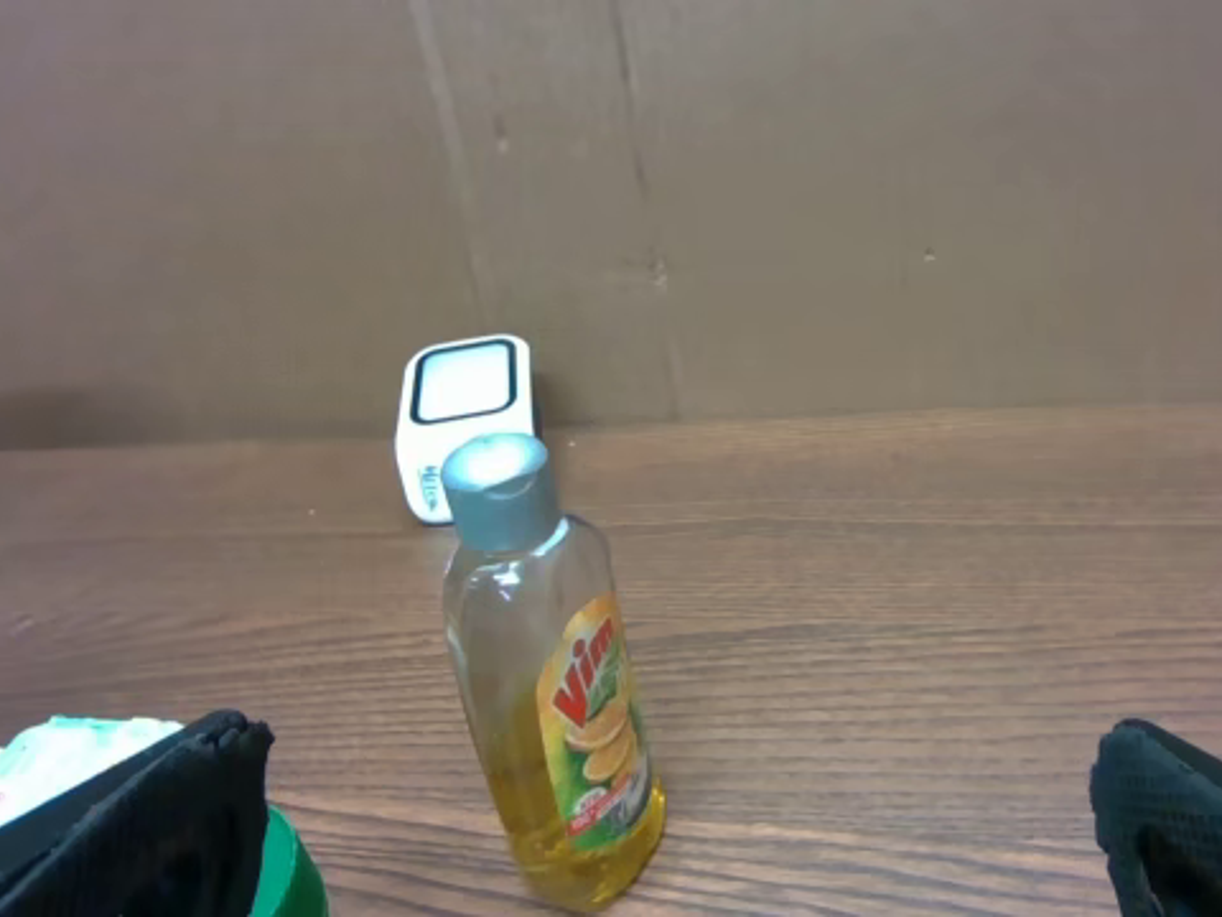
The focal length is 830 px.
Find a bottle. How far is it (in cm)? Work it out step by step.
Position in the image: (530, 597)
Endpoints: (458, 690), (627, 651)
Span in pixels = √((627 − 458)² + (690 − 651)²) = 173 px
Actual span ≈ 5.3 cm
Distance = focal length × actual span ÷ span in pixels = 830 × 5.3 ÷ 173 = 25.4 cm
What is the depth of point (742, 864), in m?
0.290
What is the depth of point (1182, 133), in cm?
50.1
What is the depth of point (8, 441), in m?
0.845
